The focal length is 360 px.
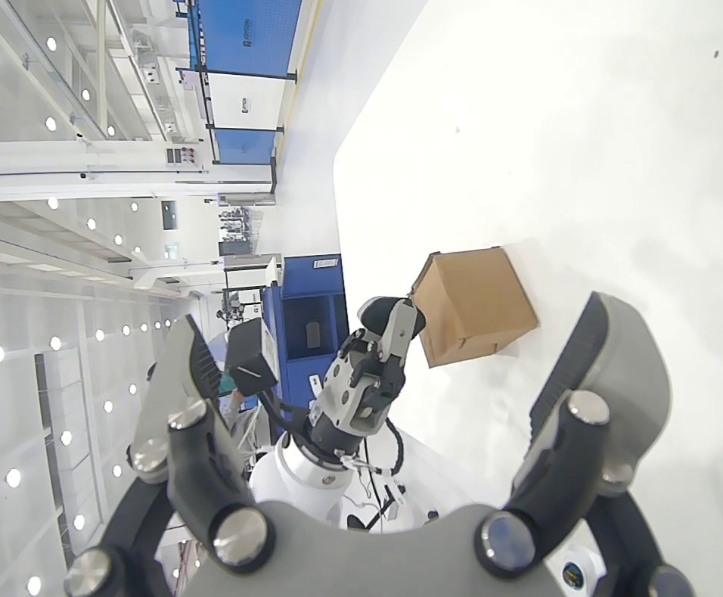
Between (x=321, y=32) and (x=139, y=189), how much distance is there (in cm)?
295.8

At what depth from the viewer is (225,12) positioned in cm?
334.6

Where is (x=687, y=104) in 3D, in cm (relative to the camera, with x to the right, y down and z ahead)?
(20.0, -11.8, 20.1)

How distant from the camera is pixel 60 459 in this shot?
4.37 m

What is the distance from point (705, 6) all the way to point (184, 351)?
321 mm

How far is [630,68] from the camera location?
0.23m

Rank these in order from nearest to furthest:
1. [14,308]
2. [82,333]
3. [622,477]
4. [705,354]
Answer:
[622,477] → [705,354] → [14,308] → [82,333]

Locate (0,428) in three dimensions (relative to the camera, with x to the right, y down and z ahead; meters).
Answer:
(-3.852, 1.396, 3.622)

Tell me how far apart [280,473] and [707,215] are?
0.38m

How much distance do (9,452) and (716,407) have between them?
5.56 metres

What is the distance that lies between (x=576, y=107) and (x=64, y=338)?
20.668 ft

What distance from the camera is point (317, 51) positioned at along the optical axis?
11.370ft

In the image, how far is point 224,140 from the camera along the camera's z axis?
510.7 cm

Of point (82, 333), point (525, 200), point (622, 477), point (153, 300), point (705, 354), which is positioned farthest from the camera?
point (153, 300)

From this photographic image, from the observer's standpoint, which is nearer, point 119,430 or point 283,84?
point 283,84

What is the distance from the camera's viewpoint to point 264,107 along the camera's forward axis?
4.65m

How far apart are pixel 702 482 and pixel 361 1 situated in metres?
3.06

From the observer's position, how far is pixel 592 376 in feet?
0.26

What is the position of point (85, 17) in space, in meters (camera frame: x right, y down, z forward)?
(-3.487, -3.561, 4.160)

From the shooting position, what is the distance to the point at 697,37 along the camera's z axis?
0.621ft

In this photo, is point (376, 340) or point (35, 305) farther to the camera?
point (35, 305)

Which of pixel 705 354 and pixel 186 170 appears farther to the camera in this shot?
pixel 186 170

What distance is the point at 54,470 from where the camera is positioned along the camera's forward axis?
4.27 metres
